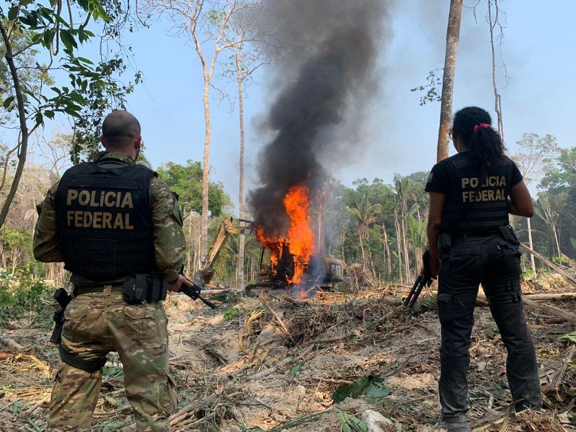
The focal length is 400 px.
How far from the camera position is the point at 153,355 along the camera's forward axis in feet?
7.18

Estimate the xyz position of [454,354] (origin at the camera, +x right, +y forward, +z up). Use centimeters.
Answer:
(104, 251, -87)

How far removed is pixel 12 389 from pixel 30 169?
2902 cm

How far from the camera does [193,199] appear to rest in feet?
83.6

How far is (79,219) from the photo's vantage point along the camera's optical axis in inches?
87.3

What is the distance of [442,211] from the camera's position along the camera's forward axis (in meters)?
2.67

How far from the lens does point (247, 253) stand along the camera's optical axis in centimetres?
3353

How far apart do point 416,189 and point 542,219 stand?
12.9m

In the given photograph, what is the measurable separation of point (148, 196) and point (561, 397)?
2916 mm

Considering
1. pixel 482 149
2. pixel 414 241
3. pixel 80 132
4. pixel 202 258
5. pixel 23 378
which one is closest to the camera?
pixel 482 149

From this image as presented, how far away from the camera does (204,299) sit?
3363 mm

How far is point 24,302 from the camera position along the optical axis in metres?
7.85

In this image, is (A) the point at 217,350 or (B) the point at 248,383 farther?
(A) the point at 217,350

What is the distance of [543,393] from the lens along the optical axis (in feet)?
8.75

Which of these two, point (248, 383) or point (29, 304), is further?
point (29, 304)

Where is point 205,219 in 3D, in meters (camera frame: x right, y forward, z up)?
(-3.61, 17.55, -0.16)

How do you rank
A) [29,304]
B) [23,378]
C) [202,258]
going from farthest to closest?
[202,258], [29,304], [23,378]

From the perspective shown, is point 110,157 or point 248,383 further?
point 248,383

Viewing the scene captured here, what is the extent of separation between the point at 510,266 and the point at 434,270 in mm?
552

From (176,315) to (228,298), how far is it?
1.47m

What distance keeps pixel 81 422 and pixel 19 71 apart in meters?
15.2

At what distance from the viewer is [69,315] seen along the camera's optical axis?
218 cm

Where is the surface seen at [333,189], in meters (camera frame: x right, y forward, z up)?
(4.72, 41.19, 2.70)
